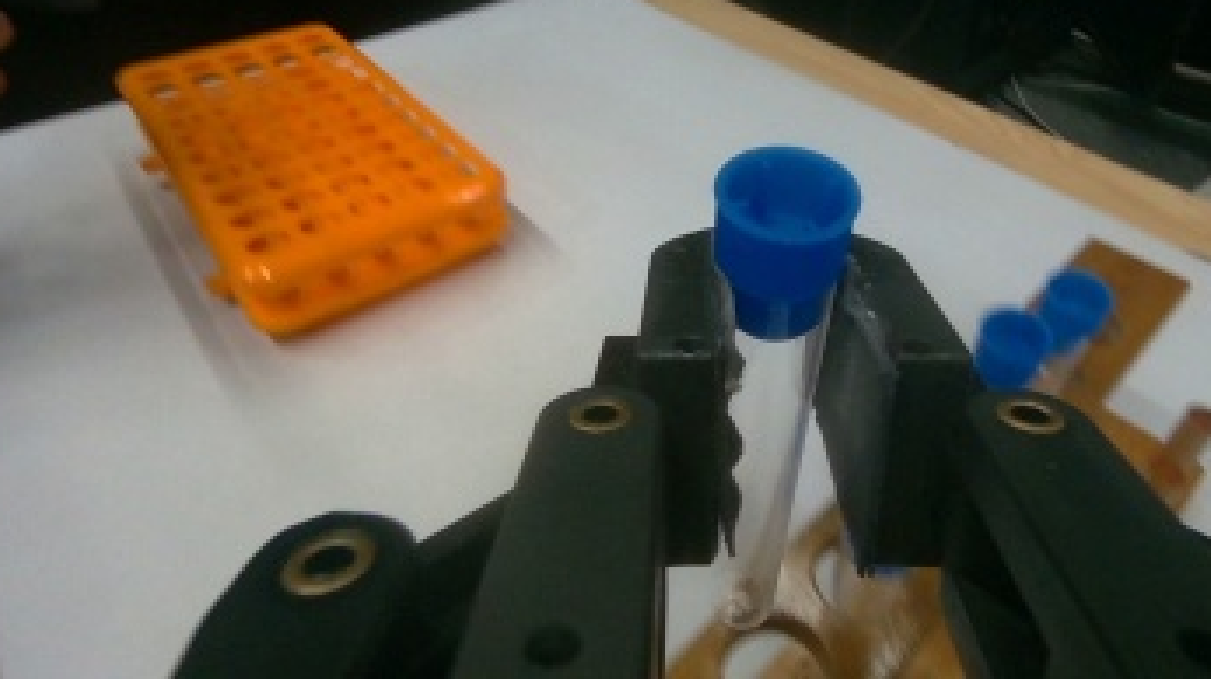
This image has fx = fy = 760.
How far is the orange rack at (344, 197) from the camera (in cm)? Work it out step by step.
Actual span ≈ 12.4 cm
Edges: (191, 210), (424, 106)
Span in pixels = sqrt((424 - 191)^2 + (210 - 106)^2) = 255 px
Depth = focal length * actual span / span in pixels = 760 * 12.4 / 255 = 37.0 cm
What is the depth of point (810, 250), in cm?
7.3
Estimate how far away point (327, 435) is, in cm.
30.2
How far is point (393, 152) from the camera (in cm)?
38.0
